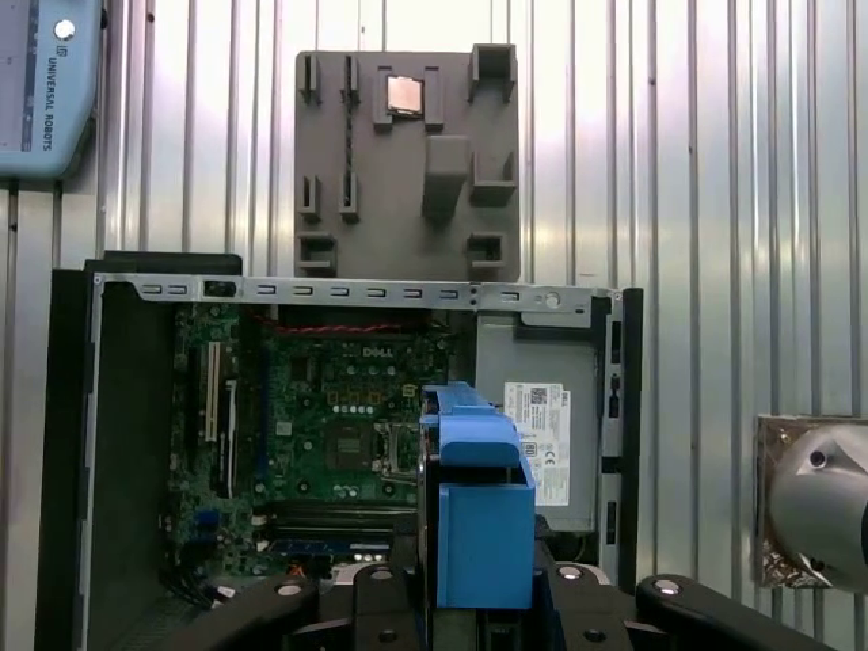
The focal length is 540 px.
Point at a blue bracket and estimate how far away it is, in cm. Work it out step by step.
Position in the image: (486, 505)
Edges: (438, 500), (533, 491)
Size in the image = √((533 − 438)² + (500 − 491)²) = 95 px
Real size ≈ 2.0 cm
Distance from the camera = focal length × real size / size in the image = 540 × 2.0 / 95 = 11.4 cm
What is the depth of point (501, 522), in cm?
11.4
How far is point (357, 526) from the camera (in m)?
0.467
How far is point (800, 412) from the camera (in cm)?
51.4
